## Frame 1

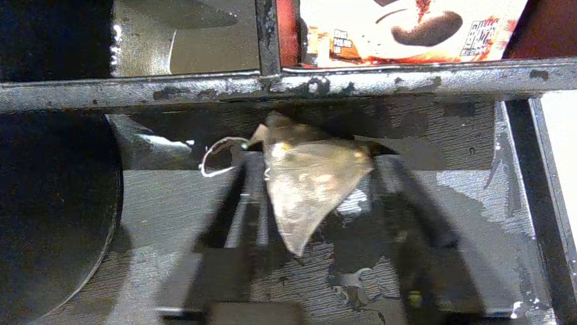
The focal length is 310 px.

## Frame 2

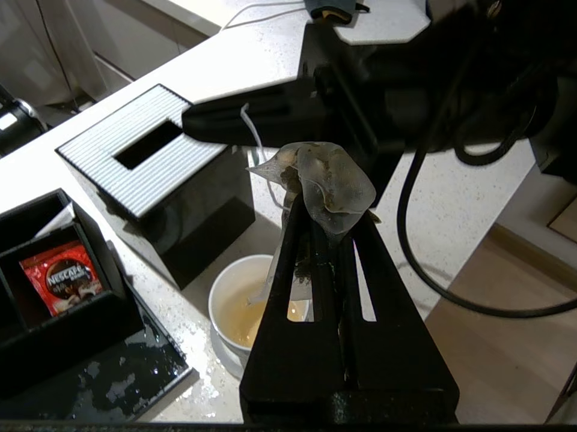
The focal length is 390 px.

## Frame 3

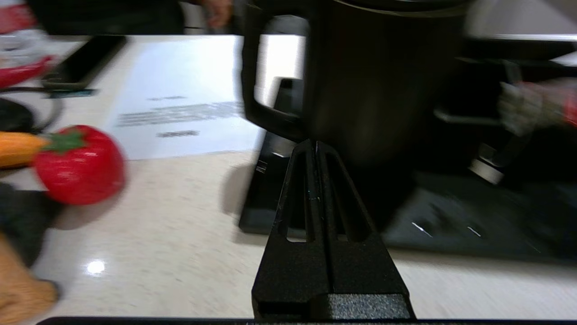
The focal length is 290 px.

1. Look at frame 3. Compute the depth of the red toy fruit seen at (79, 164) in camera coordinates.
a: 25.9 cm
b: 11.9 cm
a
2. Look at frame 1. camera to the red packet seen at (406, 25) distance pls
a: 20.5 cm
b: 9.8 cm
b
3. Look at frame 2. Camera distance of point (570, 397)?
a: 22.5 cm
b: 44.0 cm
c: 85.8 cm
b
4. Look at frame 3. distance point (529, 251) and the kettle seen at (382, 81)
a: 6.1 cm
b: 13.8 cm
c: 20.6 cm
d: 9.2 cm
c
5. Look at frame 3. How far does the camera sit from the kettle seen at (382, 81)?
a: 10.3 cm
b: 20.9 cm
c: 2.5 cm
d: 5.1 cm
b
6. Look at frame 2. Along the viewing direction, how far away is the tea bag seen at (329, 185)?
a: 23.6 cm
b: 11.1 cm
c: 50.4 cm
b
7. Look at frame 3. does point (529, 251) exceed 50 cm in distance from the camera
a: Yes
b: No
b
